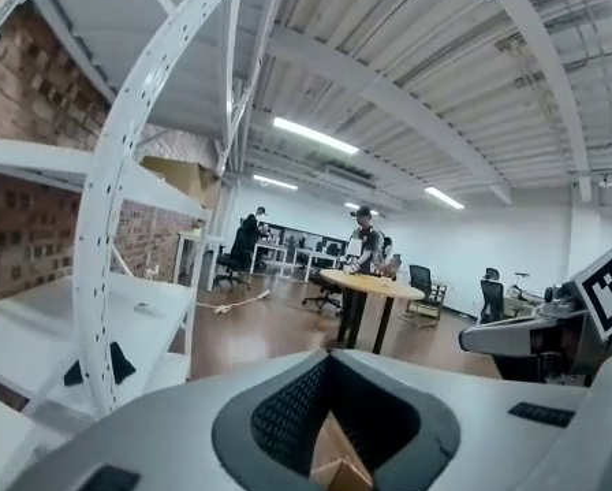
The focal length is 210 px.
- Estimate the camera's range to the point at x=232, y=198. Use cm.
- Somewhere near 528.8 cm.
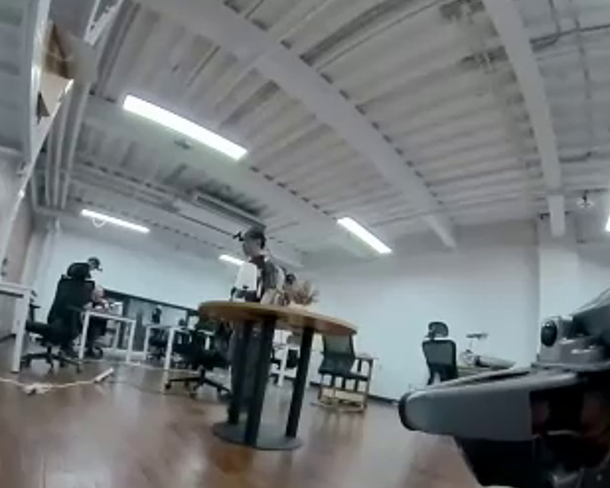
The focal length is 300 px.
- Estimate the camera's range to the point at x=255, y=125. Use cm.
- Somewhere near 344.5 cm.
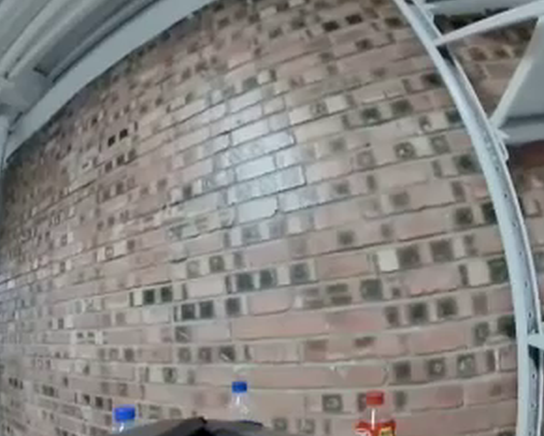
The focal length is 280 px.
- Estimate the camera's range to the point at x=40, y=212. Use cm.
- Somewhere near 116.5 cm.
